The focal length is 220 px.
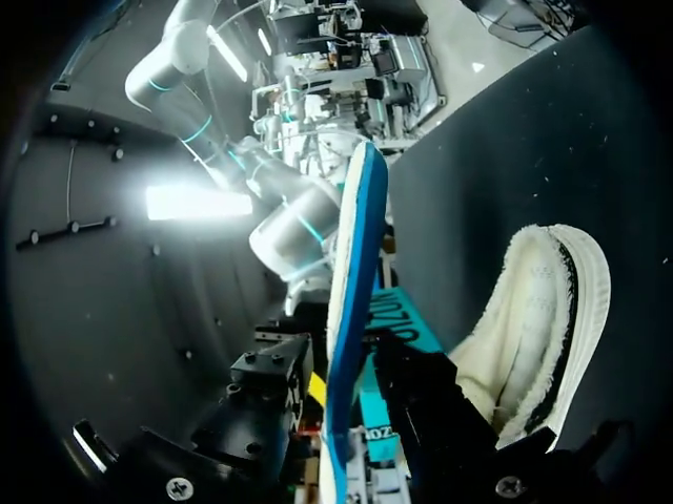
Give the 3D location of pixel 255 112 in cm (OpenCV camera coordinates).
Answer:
(-76.4, -126.6, 152.4)

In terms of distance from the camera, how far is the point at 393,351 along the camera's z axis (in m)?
0.09

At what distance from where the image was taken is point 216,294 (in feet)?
10.89

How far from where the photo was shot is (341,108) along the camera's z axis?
316.0 cm

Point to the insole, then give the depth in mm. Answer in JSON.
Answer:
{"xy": [352, 274], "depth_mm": 71}

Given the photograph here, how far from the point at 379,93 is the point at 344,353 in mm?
2349

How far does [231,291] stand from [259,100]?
3.34 metres

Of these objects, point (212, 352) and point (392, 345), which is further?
point (212, 352)

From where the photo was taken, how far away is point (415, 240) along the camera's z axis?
1.527 ft

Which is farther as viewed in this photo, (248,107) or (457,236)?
(248,107)

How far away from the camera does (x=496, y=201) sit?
175 millimetres

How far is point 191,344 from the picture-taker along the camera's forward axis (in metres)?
2.55

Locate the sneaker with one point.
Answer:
[541,326]

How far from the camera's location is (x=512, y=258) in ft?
0.36

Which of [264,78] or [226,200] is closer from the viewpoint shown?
[226,200]

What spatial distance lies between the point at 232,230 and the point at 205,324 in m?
1.87

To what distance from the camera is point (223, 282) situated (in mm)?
3563

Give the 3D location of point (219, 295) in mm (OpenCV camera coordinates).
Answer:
(-2137, 651, 3390)

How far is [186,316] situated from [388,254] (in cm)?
291.8
